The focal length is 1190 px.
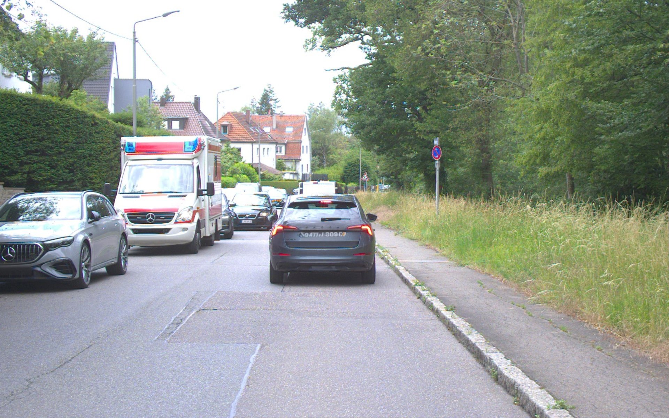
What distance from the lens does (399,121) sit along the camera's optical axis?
5514 cm

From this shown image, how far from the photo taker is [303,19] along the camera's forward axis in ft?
190

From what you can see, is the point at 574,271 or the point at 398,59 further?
the point at 398,59

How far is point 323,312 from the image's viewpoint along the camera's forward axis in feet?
49.1

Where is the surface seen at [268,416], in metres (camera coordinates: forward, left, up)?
(8.07, 0.43, -1.42)

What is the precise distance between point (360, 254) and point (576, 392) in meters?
9.74

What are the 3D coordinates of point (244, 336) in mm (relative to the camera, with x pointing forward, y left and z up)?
(12373, 907, -1354)

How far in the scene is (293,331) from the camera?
12862mm

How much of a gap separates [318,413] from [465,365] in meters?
2.76

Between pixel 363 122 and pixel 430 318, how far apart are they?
4420cm

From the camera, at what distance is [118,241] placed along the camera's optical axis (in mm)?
19938

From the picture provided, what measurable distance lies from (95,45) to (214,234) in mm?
37914

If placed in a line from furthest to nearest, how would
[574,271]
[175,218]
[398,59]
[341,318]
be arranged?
[398,59] → [175,218] → [574,271] → [341,318]

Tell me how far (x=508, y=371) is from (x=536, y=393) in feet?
3.54

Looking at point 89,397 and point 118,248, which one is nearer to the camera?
point 89,397

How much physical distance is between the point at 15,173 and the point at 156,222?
1399 centimetres

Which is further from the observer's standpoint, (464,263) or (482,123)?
(482,123)

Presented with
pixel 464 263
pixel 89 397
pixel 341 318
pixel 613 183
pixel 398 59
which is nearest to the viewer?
pixel 89 397

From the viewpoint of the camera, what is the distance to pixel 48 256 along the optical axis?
17510 mm

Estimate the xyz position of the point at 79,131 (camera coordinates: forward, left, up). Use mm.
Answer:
(41043, 8681, 2512)

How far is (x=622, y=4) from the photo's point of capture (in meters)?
28.0

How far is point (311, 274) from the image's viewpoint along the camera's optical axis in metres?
18.9

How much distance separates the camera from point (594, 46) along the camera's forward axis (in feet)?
83.2
